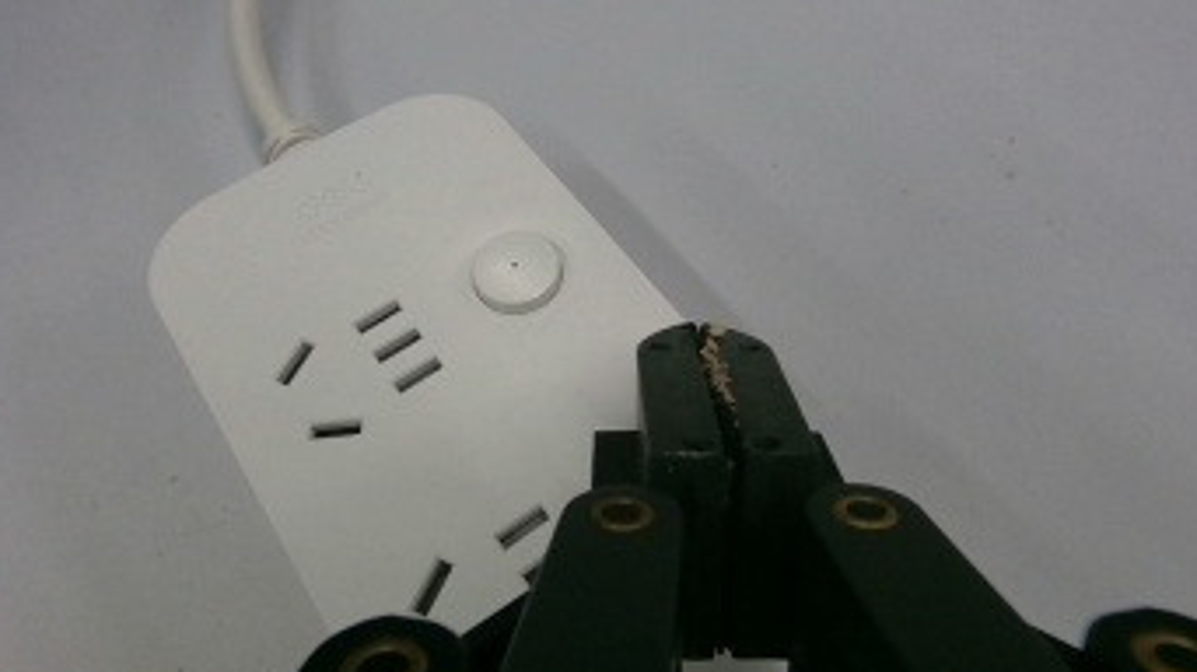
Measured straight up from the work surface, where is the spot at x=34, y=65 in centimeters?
0.0

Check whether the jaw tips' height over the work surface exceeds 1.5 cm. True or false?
true

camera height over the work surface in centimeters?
13.2

